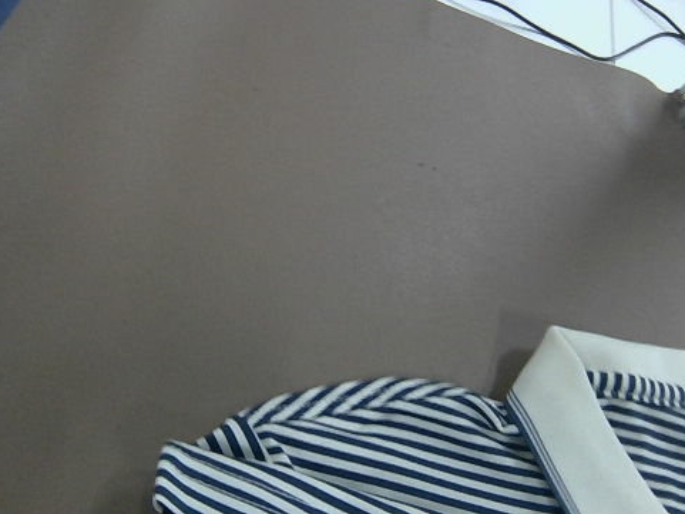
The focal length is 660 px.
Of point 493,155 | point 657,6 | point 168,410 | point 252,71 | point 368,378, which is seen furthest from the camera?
point 657,6

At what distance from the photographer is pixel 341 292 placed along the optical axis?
0.937 ft

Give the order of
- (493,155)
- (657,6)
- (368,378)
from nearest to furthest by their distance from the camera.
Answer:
(368,378) → (493,155) → (657,6)

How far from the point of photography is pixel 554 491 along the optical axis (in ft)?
0.881

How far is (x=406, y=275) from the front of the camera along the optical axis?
30.1 cm

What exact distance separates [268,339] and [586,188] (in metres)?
0.201

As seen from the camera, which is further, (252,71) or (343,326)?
(252,71)

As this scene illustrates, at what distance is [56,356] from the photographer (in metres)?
0.235

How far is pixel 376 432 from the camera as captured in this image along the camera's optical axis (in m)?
0.259

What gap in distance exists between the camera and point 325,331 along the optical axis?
0.904ft

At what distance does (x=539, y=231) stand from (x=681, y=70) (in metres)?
0.403

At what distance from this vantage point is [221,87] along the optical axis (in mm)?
314

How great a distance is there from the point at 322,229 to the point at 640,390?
16.0cm

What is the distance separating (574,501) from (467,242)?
0.121 meters

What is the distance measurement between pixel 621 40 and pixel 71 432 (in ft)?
1.961

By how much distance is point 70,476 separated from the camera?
0.220 meters

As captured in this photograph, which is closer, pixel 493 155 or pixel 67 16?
pixel 67 16

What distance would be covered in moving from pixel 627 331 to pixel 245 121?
211 mm

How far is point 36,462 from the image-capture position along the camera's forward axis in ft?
0.714

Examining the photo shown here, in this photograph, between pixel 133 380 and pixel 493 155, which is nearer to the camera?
pixel 133 380

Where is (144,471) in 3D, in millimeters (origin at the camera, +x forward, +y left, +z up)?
(228, 68, -74)

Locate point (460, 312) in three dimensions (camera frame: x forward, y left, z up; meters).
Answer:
(0.302, -0.053, -0.025)

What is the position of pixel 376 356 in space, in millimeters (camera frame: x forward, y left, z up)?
(279, -14, -42)
